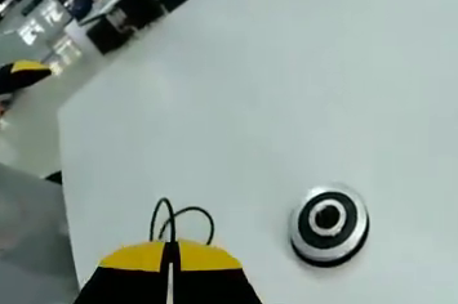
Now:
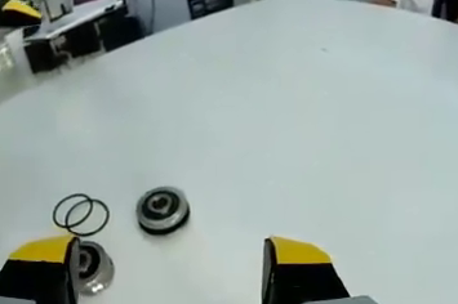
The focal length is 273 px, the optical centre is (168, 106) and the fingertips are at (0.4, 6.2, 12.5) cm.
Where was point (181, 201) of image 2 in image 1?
[357, 209]
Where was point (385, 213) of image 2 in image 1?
out of view
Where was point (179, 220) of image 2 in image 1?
[360, 244]
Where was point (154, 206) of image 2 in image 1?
[319, 224]
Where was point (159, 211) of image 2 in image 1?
[328, 233]
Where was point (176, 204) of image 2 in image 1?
[352, 215]
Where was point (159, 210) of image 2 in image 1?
[328, 231]
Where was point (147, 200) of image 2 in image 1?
[306, 214]
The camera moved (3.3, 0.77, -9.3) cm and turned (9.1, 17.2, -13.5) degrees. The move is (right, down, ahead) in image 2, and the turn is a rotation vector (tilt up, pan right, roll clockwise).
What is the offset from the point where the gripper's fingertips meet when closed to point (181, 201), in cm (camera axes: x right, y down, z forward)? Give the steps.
Match in image 1: (357, 209)
Lens distortion: too large to triangulate
Estimated depth ≈ 20.4 cm
Right of the camera ≈ 1.0 cm
Down from the camera ≈ 7.4 cm
From the fingertips = (right, down, depth) - fingertips = (1.0, 7.4, 20.4) - (0.4, 6.2, 12.5) = (0.6, 1.2, 7.9) cm
If I closed now, would that point be between the fingertips? no
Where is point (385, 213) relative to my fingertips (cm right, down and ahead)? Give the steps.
Match in image 1: out of view, so can't triangulate
Estimated depth ≈ 15.3 cm
Right of the camera ≈ 17.2 cm
Down from the camera ≈ 8.5 cm
From the fingertips = (right, down, depth) - fingertips = (17.2, 8.5, 15.3) - (0.4, 6.2, 12.5) = (16.8, 2.3, 2.8) cm
If I closed now, would that point be between the fingertips? no
